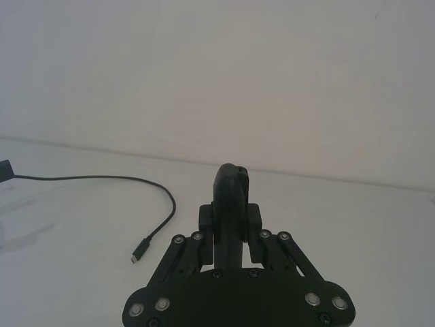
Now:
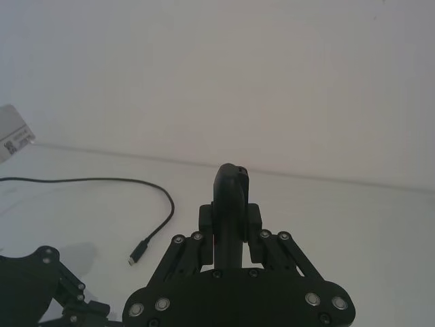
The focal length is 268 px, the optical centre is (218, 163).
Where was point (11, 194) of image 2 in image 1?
[11, 192]
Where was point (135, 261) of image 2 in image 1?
[138, 259]
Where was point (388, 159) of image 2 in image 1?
[389, 158]
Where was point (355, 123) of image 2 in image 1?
[356, 123]
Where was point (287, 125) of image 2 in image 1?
[288, 124]
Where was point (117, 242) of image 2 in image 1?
[119, 240]
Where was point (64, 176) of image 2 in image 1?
[65, 174]
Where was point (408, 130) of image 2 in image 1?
[408, 130]
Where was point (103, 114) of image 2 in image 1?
[104, 112]
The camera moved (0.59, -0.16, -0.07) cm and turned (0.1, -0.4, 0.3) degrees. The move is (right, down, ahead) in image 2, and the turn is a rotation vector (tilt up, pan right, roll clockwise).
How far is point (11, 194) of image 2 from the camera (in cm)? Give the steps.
In image 1: (11, 192)
Lens distortion: small
Without the rotation = (11, 192) rotated by (-0.1, 0.4, -0.3) degrees = (14, 193)
Disparity in x = 14 - 11 = 3 px, too small to triangulate
Estimated depth ≈ 43.7 cm
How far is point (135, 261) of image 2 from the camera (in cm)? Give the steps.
In image 1: (138, 259)
Lens distortion: small
Without the rotation = (138, 259) rotated by (-0.1, 0.4, -0.3) degrees = (140, 260)
Disparity in x = 140 - 135 = 5 px, too small to triangulate
Estimated depth ≈ 31.1 cm
